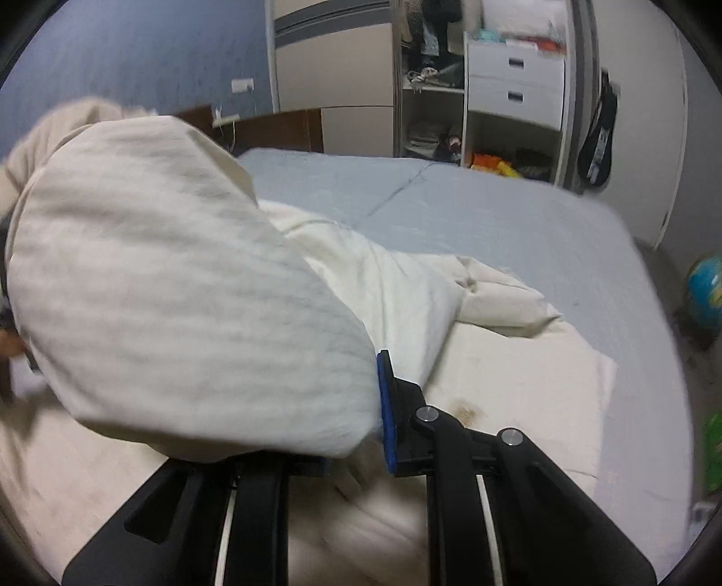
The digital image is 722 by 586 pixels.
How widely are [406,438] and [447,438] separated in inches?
0.47

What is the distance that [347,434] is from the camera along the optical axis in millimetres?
74

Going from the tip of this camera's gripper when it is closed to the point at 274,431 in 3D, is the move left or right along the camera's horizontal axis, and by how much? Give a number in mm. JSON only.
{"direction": "left", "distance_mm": 22}

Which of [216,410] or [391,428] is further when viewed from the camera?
[391,428]

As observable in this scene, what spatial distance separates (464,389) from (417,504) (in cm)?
8.7

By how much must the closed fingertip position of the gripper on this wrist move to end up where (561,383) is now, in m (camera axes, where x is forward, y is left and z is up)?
(0.030, -0.150, -0.031)

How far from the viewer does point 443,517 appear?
0.138 ft

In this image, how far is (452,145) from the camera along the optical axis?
142.9 cm

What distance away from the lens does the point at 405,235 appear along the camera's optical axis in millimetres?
458

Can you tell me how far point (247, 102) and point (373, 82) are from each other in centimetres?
84.4

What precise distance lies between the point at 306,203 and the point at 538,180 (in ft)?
4.70

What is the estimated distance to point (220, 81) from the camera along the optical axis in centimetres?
115.6

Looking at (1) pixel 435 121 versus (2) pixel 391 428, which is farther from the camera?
(1) pixel 435 121

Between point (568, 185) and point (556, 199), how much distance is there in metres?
1.06

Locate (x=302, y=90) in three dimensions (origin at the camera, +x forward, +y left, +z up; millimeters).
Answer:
(1395, 364, 1290)

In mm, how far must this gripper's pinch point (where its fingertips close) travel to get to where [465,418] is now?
82

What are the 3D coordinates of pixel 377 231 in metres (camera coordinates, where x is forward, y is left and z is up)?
(0.474, -0.031, 0.106)

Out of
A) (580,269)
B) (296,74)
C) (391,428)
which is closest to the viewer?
(391,428)

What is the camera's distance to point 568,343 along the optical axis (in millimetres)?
185

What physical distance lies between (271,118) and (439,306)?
129.5 centimetres

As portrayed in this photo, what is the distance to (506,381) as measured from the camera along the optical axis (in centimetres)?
17.1

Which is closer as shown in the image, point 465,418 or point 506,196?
point 465,418

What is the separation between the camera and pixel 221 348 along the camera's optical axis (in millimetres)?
59

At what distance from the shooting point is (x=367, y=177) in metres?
0.72

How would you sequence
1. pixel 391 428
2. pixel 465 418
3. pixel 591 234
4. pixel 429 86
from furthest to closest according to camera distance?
pixel 429 86
pixel 591 234
pixel 465 418
pixel 391 428

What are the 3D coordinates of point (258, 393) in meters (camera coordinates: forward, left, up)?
(0.061, 0.025, -0.024)

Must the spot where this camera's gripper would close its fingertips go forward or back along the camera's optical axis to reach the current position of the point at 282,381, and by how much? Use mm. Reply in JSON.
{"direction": "back", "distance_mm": 61}
